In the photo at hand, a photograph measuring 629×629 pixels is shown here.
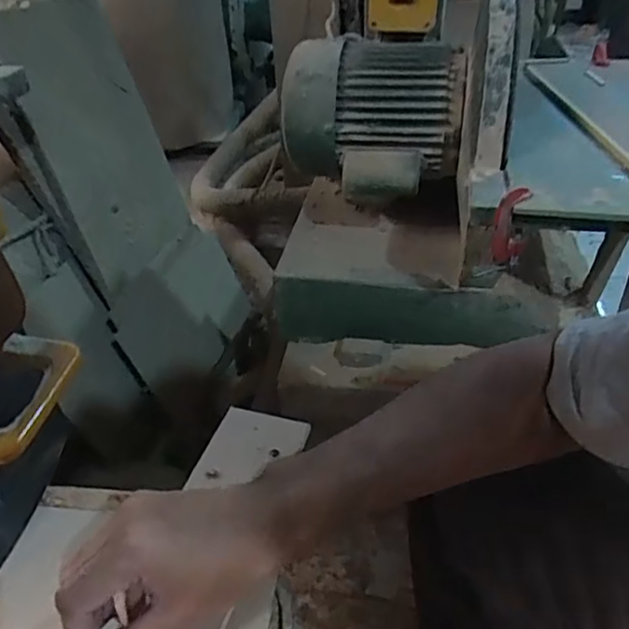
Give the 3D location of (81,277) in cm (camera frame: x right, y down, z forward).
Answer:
(-41.5, -6.6, 106.2)

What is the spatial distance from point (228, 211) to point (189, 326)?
657 millimetres

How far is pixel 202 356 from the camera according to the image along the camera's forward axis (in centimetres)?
114.3

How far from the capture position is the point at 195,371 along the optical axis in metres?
1.12

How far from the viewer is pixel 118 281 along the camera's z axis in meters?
1.09

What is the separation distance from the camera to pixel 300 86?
755mm

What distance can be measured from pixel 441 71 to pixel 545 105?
0.14 metres

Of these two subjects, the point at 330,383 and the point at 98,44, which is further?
the point at 98,44

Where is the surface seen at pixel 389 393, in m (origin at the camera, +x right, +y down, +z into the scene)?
(0.099, 0.104, 0.786)

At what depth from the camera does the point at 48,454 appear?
15.2cm

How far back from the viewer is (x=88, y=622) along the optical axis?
0.960 feet

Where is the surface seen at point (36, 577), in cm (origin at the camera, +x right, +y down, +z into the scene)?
(-17.7, 16.8, 38.0)

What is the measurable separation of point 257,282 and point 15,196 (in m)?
0.59

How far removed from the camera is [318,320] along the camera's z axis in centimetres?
82.2

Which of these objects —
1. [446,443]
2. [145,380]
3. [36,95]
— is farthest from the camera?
[145,380]

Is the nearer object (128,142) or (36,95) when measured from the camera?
(36,95)

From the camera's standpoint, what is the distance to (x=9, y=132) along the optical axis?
3.009 feet

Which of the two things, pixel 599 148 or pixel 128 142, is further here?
pixel 128 142

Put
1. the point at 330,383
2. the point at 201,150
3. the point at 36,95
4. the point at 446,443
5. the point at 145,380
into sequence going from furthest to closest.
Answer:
1. the point at 201,150
2. the point at 145,380
3. the point at 36,95
4. the point at 330,383
5. the point at 446,443

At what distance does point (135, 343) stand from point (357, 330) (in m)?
0.46

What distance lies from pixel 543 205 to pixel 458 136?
0.20 m

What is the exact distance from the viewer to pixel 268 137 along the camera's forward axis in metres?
2.06

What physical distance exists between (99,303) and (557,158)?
0.80 meters
